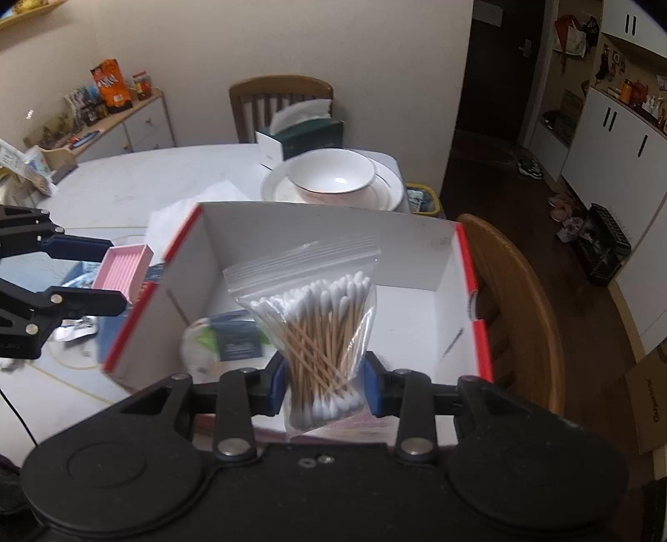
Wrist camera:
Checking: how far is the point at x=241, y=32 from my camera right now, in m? about 0.883 metres
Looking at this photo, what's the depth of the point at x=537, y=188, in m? about 1.971 metres
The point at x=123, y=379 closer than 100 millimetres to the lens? no
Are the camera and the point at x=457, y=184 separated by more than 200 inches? no
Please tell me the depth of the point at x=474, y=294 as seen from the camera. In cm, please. about 23.4 centimetres
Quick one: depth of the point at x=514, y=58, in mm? about 1787 millimetres
